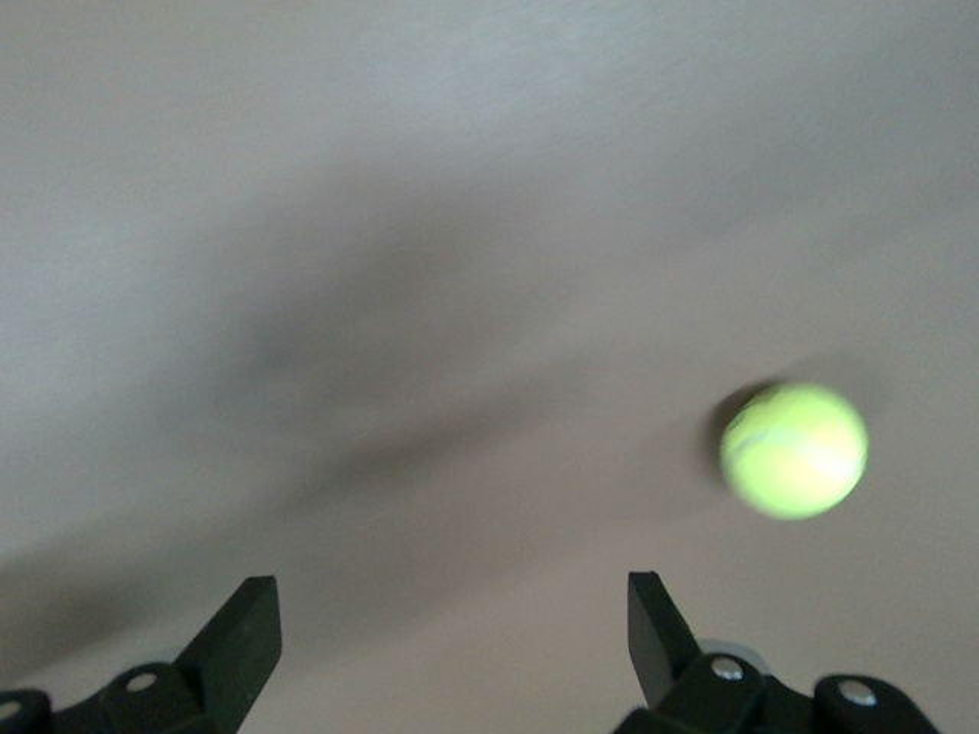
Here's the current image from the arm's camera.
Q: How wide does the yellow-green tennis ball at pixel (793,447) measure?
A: The yellow-green tennis ball at pixel (793,447) is roughly 75 millimetres across.
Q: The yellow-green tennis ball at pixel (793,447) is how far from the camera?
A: The yellow-green tennis ball at pixel (793,447) appears at a camera distance of 296 millimetres.
